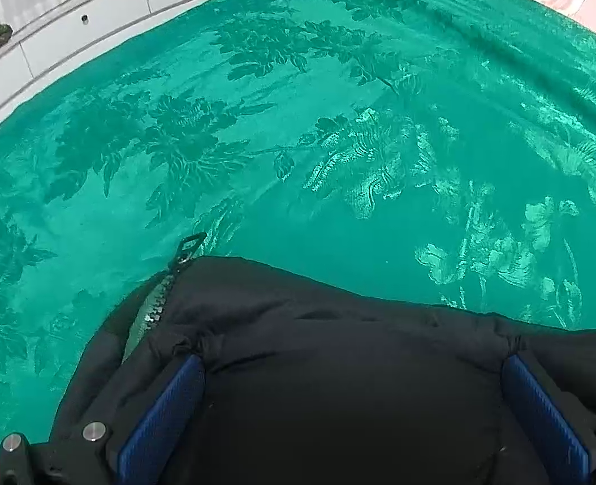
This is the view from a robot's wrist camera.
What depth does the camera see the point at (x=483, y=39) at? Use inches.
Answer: 11
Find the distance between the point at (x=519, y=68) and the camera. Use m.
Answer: 0.25
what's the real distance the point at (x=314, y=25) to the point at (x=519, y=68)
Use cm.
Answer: 21
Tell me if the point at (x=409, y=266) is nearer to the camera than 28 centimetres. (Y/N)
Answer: Y
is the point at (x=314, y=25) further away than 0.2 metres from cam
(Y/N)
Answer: Y
